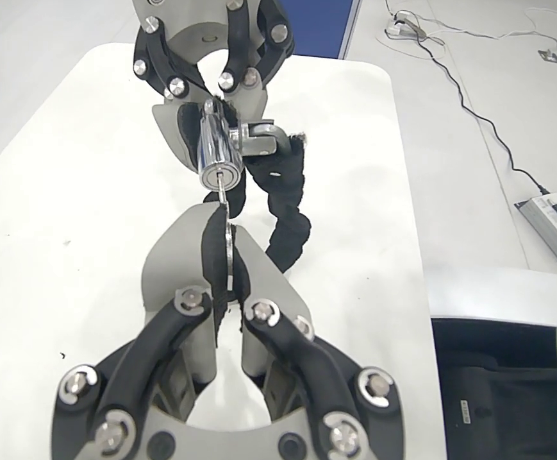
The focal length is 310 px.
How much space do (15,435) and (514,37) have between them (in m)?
2.95

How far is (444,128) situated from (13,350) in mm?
1725

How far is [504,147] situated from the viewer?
1.47 meters

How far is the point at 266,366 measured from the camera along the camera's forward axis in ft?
0.28

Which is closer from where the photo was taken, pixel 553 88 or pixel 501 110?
pixel 501 110

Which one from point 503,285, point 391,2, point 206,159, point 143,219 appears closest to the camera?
point 206,159

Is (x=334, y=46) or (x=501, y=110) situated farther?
(x=501, y=110)

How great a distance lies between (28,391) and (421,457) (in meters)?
0.36

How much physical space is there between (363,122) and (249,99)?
392 mm

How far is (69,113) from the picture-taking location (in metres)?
0.46

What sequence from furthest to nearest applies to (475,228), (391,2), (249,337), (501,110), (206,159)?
1. (391,2)
2. (501,110)
3. (475,228)
4. (206,159)
5. (249,337)

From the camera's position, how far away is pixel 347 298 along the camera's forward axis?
340mm

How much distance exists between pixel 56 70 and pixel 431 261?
2.08 meters

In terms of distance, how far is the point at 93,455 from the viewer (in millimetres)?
50

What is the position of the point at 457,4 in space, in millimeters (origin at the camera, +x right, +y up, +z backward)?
(1309, 1633, -2319)

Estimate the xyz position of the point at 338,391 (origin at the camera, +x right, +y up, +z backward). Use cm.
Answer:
(1.3, -3.6, -7.0)

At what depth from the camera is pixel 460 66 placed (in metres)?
1.83

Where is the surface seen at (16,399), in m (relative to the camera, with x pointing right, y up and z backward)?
(-0.241, -0.159, -0.241)

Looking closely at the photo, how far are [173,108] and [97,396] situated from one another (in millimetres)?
134

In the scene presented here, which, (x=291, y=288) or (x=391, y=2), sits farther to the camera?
(x=391, y=2)

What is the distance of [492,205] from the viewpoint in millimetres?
1272

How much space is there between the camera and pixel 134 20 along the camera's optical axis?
188.9 cm

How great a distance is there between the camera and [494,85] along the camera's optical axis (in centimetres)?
174.9
